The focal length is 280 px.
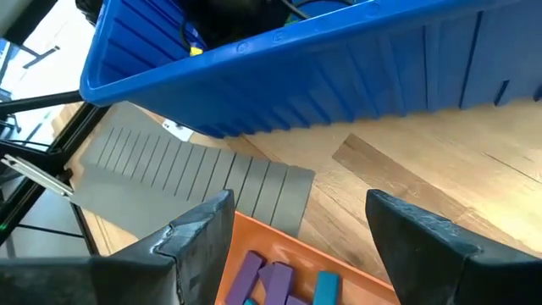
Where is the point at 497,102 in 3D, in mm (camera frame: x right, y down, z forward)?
(241, -55, 295)

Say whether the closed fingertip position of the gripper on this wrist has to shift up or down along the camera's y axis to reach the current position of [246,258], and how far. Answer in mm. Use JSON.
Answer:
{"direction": "down", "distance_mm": 121}

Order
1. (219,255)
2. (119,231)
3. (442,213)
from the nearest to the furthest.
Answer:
(219,255), (442,213), (119,231)

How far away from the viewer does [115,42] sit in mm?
357

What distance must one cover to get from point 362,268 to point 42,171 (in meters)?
0.69

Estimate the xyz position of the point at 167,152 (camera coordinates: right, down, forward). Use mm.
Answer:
(-208, -1, 521)

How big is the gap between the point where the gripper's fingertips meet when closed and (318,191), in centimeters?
26.6

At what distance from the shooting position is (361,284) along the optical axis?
306mm

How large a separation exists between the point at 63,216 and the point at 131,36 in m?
0.46

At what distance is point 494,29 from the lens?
17.8 cm

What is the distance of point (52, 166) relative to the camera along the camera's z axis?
2.073 ft

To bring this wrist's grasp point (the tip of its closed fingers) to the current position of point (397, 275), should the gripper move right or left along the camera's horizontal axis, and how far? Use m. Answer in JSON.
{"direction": "right", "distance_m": 0.028}

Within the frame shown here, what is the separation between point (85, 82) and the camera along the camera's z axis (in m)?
0.32

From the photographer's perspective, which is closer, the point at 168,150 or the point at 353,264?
the point at 353,264

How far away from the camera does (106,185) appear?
1.865 ft

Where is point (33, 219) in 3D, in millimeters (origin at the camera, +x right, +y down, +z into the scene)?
(-576, 157, 641)

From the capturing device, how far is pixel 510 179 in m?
0.28

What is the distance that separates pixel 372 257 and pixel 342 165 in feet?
0.39

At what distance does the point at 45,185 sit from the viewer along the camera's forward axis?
1.956ft

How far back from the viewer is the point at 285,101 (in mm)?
303

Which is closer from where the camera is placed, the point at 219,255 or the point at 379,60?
the point at 219,255

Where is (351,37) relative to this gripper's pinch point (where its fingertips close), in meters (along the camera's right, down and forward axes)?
(0.038, -0.093, 0.065)

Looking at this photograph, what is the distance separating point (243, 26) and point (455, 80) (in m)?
0.23

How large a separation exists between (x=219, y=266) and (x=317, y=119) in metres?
0.30

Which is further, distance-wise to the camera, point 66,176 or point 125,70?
point 66,176

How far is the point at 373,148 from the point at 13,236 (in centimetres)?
84.2

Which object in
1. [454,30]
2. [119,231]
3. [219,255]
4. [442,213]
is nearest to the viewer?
[219,255]
